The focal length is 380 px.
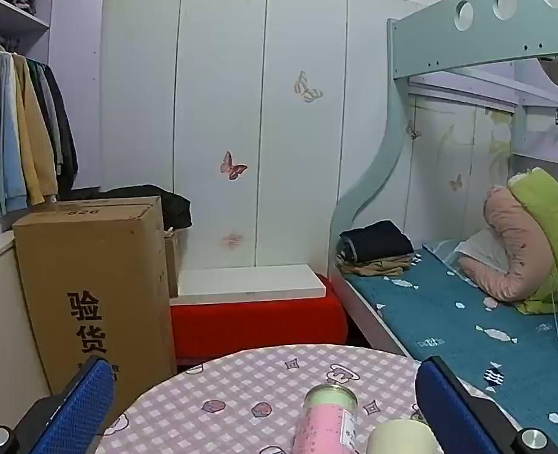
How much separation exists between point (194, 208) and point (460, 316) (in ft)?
4.20

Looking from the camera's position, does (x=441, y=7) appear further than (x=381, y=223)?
No

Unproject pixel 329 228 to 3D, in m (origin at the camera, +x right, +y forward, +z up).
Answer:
(0.260, 1.932, -0.005)

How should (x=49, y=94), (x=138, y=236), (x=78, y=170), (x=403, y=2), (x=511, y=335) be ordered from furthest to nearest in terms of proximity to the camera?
(x=403, y=2) → (x=78, y=170) → (x=49, y=94) → (x=511, y=335) → (x=138, y=236)

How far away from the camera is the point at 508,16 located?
0.91 m

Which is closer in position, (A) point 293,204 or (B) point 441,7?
(B) point 441,7

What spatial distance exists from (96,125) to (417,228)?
172.8 cm

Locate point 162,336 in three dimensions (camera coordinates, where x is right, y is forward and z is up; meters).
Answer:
(-0.388, 1.179, -0.361)

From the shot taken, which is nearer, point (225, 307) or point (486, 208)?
point (225, 307)

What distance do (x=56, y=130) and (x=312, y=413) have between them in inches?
57.29

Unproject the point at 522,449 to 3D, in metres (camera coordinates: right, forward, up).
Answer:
(0.055, 0.060, -0.047)

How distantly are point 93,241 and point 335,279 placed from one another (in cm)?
122.2

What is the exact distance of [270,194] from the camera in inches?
72.36

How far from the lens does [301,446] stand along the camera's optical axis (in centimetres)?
34.6

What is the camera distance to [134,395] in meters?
1.16

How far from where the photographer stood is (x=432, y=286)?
1.60 m

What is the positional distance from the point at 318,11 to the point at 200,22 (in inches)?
22.36

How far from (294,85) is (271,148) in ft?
1.08

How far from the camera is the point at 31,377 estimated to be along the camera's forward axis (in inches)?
39.52

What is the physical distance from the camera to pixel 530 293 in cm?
132.6

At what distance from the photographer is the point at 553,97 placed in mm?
1524

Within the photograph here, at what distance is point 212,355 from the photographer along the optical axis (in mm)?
1527

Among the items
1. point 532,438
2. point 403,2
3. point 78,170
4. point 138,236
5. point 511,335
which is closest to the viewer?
point 532,438
